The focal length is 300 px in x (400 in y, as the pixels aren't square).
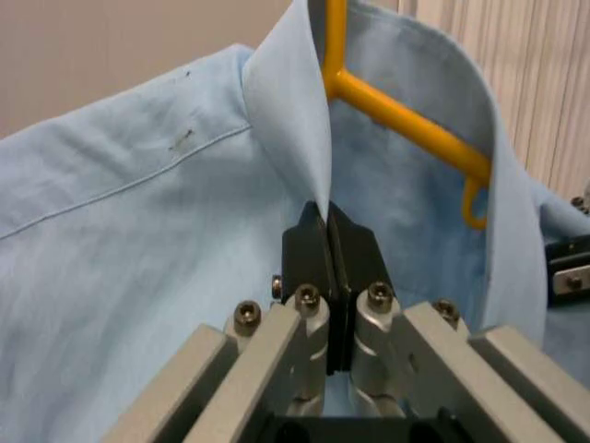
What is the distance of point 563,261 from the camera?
14.6 cm

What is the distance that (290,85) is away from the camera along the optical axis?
0.13 metres

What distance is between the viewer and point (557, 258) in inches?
5.79

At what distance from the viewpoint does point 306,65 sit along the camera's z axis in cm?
13.0

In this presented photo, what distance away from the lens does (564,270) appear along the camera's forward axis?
5.72 inches
